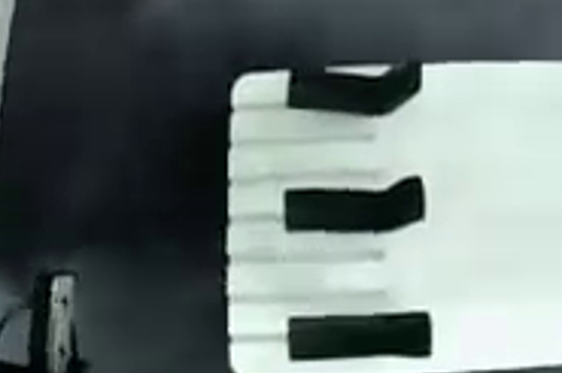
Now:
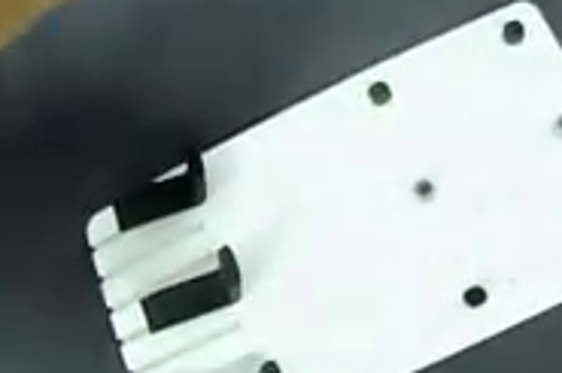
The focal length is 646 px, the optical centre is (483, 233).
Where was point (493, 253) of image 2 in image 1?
out of view
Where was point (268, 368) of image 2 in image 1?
[417, 316]
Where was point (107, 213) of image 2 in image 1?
[273, 79]
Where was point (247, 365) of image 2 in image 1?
[379, 301]
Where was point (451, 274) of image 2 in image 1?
out of view
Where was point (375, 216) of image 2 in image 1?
[561, 206]
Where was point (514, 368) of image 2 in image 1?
out of view
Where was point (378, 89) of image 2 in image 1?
out of view
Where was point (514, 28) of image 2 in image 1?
out of view
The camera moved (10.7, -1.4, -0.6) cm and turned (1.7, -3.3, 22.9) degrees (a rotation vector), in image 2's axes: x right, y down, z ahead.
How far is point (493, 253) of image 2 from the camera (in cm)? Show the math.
In image 1: out of view, so can't triangulate
Depth by eye ≈ 32.5 cm
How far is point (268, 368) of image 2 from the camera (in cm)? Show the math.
In image 1: (417, 316)
Lens distortion: too large to triangulate
Depth by eye ≈ 28.7 cm
